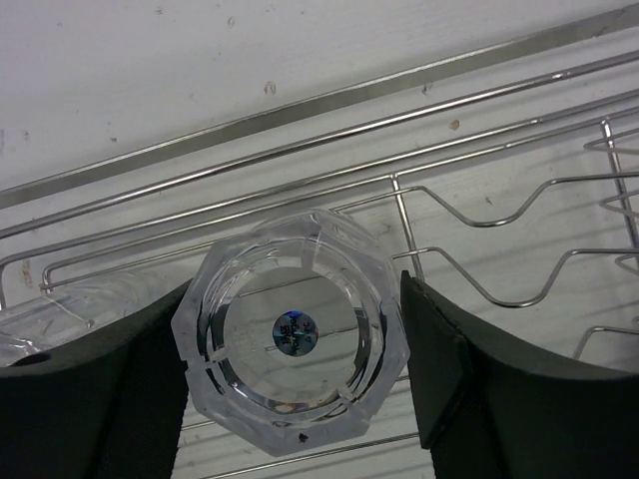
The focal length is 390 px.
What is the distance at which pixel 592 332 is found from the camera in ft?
0.697

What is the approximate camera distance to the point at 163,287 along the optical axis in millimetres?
226

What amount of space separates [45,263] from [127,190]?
2.63 inches

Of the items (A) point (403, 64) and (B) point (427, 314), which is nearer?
(B) point (427, 314)

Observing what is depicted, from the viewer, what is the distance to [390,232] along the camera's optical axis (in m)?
0.219

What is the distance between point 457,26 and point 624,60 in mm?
92

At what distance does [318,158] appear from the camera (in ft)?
0.727

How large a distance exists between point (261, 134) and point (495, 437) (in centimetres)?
19.3

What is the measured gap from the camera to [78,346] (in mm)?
84

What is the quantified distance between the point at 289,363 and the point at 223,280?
1.30 inches

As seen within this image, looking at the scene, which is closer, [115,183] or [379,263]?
[379,263]

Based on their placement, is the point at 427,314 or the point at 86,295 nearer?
the point at 427,314

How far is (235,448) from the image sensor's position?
0.734 feet

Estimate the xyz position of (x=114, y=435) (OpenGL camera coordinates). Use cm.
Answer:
(-4.5, -4.1, -8.1)

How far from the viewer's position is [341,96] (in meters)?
0.221

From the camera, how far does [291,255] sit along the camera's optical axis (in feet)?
0.396

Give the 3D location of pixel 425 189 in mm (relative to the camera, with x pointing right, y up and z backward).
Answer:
(56, 30, -218)

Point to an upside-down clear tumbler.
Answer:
(290, 335)
